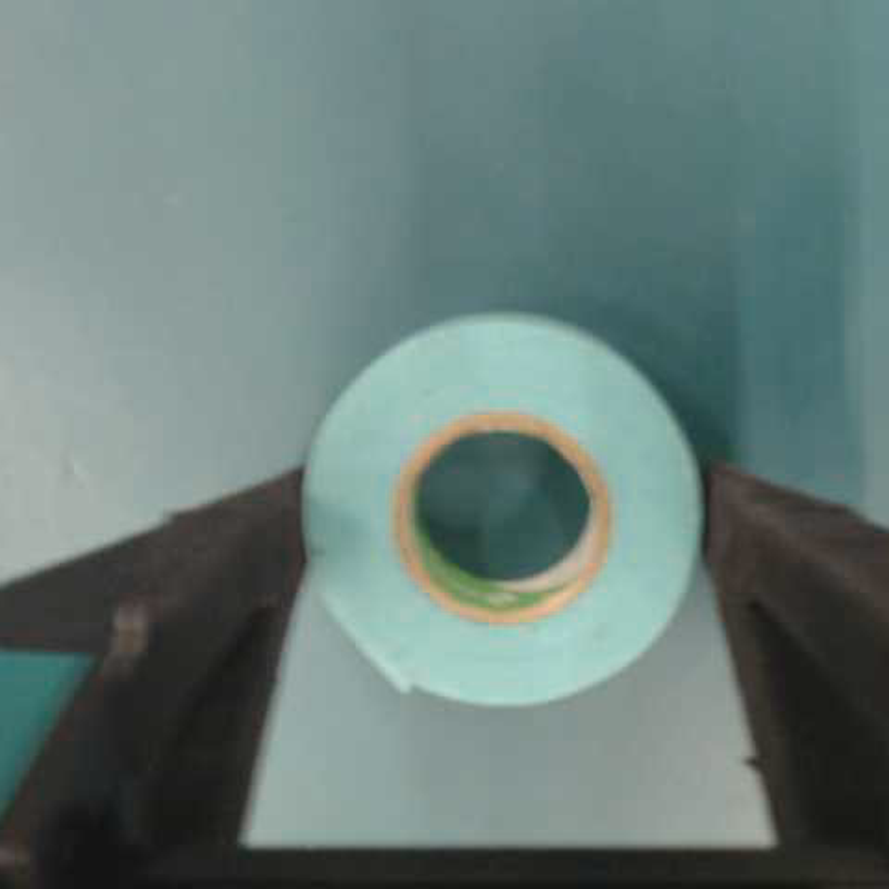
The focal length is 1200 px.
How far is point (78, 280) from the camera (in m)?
0.168
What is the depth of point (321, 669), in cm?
18.0
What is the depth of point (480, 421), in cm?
15.6
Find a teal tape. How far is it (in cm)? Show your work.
Position in the image: (486, 365)
Edge pixels: (306, 510), (701, 510)
Size in pixels = 701 − 306 = 395 px
Real size ≈ 5.2 cm
Distance from the camera = focal length × real size / size in pixels = 1200 × 5.2 / 395 = 15.8 cm
